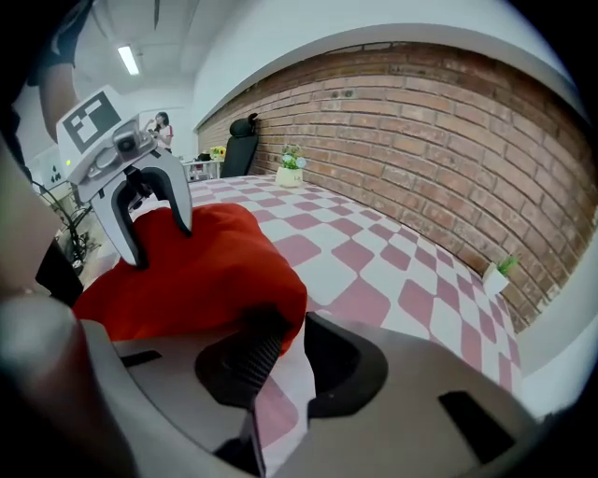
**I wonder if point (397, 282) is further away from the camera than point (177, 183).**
yes

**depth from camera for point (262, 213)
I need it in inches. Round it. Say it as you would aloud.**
fourteen inches

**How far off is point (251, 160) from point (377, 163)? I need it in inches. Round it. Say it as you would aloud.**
thirty-one inches

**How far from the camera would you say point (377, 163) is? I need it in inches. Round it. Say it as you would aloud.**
seventeen inches

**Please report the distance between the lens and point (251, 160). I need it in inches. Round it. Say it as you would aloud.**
thirty-four inches

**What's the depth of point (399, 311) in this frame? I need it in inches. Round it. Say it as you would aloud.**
six inches

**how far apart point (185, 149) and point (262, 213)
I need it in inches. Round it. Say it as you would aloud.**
one hundred seventy-two inches

